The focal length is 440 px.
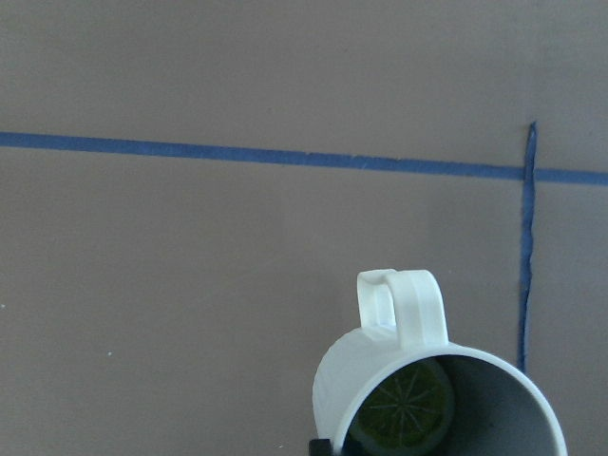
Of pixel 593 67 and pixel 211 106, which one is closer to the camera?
pixel 211 106

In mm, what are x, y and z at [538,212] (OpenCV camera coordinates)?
(175, -14, 330)

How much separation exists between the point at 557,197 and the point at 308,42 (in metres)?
0.219

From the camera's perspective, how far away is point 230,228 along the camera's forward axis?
1.023 feet

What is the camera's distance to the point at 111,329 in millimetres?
302

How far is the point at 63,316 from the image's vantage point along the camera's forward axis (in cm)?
29.9

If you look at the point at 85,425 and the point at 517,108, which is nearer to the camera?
the point at 85,425

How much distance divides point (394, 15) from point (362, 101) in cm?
7.0

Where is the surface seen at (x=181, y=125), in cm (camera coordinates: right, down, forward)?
(-8.7, -7.4, 31.3)

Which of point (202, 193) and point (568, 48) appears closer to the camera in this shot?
point (202, 193)

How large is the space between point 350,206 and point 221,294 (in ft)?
0.362

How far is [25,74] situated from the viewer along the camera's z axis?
30.6 centimetres

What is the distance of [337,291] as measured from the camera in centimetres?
31.6

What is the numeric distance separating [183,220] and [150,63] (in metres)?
0.115

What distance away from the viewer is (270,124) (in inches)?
12.53

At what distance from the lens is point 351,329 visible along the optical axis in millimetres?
315

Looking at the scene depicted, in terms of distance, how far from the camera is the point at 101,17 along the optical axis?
31.3 centimetres

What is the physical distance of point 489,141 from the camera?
33.0 cm

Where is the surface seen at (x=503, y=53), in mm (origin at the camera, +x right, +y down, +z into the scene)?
(151, -134, 334)

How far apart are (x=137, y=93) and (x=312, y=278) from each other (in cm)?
18.0

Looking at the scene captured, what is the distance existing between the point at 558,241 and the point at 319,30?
236 millimetres
